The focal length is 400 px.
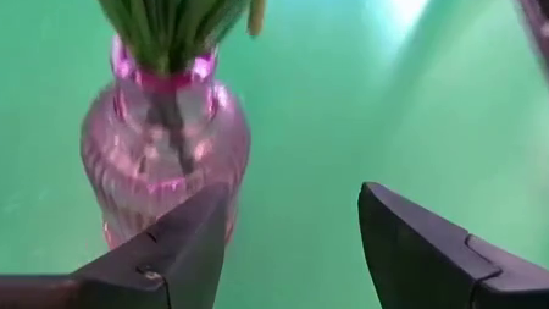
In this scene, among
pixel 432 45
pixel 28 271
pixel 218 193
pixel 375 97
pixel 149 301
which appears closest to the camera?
pixel 149 301

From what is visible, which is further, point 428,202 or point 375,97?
point 375,97

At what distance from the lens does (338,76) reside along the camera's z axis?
316mm

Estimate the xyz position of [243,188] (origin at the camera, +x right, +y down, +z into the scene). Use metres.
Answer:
(-0.019, 0.021, 0.242)

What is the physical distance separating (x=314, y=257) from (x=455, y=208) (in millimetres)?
107

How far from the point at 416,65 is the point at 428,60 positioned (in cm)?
1.7

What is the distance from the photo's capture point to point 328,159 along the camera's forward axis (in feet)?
0.880

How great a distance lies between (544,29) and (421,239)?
449 mm

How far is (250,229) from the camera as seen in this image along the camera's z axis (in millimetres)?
229

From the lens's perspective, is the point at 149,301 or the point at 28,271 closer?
the point at 149,301

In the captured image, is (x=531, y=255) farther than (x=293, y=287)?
Yes

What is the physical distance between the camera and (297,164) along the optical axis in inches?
10.24

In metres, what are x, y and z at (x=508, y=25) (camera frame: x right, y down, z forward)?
(0.245, -0.136, 0.415)

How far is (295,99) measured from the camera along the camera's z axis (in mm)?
292

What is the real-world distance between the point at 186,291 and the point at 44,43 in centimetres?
27.6

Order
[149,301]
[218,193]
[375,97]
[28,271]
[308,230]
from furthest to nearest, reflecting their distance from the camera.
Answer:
1. [375,97]
2. [308,230]
3. [28,271]
4. [218,193]
5. [149,301]

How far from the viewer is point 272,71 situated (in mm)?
304

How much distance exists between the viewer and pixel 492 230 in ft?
0.865

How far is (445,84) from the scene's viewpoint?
0.337 metres

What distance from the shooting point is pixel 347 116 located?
0.293 metres

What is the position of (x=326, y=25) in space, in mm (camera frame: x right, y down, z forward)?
(46, -116, 350)

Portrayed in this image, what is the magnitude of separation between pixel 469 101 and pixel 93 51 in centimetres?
29.9

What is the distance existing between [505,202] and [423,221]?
0.772ft
